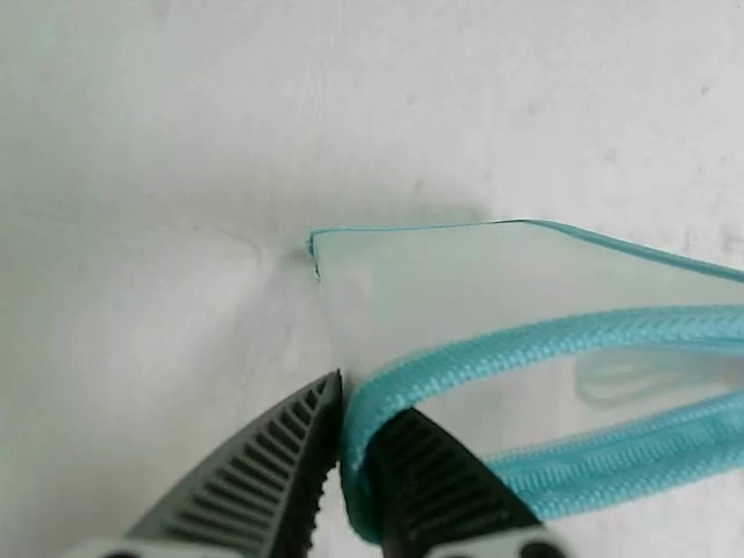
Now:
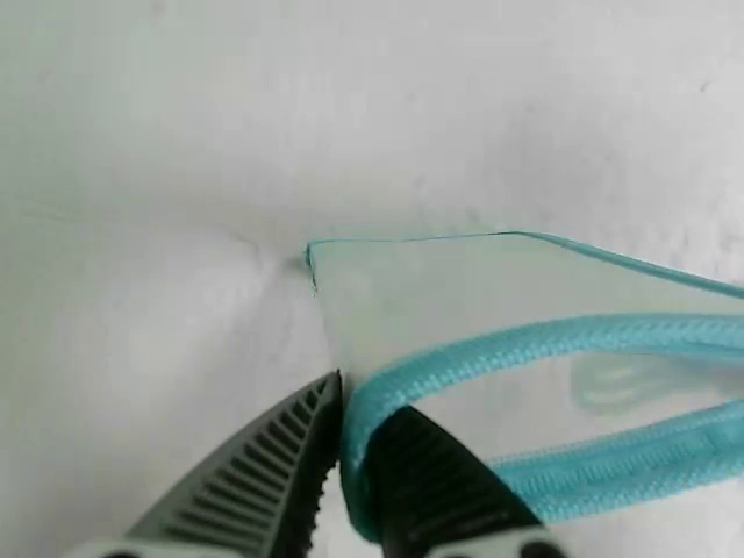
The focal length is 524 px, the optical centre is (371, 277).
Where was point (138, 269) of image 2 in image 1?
[139, 263]
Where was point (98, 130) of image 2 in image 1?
[99, 124]
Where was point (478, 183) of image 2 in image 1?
[480, 179]
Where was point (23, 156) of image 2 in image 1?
[23, 149]
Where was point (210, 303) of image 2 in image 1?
[211, 298]
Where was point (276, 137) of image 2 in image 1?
[278, 132]
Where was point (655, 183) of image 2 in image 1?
[656, 181]
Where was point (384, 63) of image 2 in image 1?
[387, 59]
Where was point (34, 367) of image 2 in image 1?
[32, 361]
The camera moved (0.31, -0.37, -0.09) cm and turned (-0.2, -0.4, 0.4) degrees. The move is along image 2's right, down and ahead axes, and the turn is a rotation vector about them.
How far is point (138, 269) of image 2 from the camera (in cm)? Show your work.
In image 1: (139, 263)
Lens distortion: small
Without the rotation = (139, 263) rotated by (0.2, 0.4, -0.4) degrees = (143, 263)
Disparity in y = 263 − 269 = -6 px, too small to triangulate
Estimated depth ≈ 31.2 cm
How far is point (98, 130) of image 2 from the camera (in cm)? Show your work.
In image 1: (99, 124)
Lens distortion: small
Without the rotation = (99, 124) rotated by (0.2, 0.4, -0.4) degrees = (102, 124)
Disparity in y = 124 − 130 = -6 px, too small to triangulate
Estimated depth ≈ 32.4 cm
